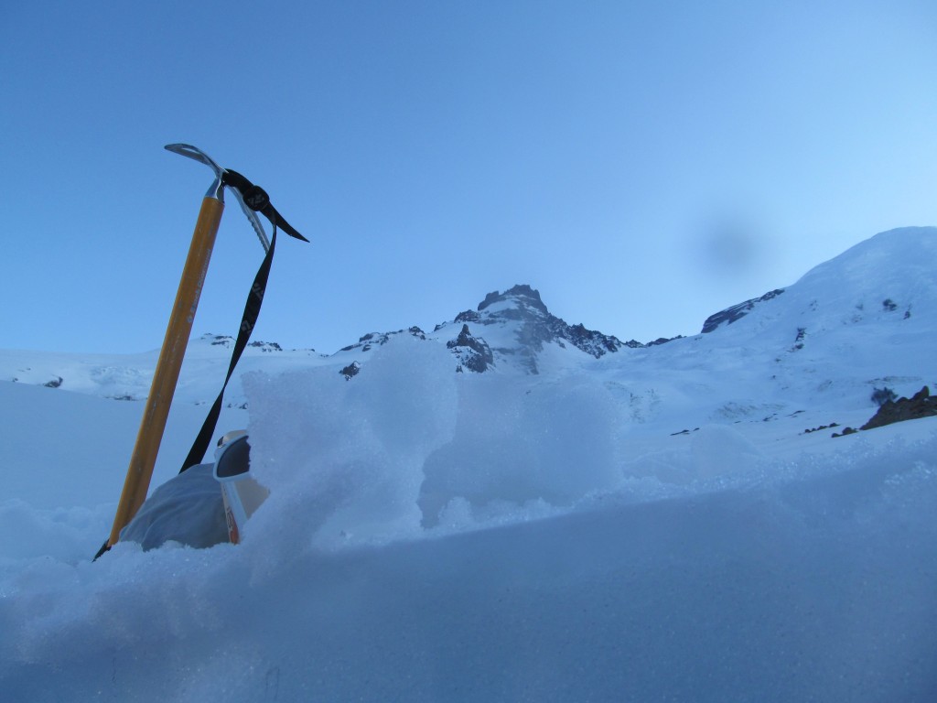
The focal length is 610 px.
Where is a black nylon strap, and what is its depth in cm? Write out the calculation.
Pixel: (235, 356)
Endpoints: (181, 472), (274, 223)
Apparent size = sqrt((274 - 181)^2 + (472 - 223)^2) = 266 px
Physical size ≈ 44.0 cm
Distance = focal length * physical size / apparent size = 610 * 44.0 / 266 = 100.9 cm
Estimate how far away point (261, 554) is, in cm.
80.2
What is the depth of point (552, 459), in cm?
86.4
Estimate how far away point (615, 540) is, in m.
0.800
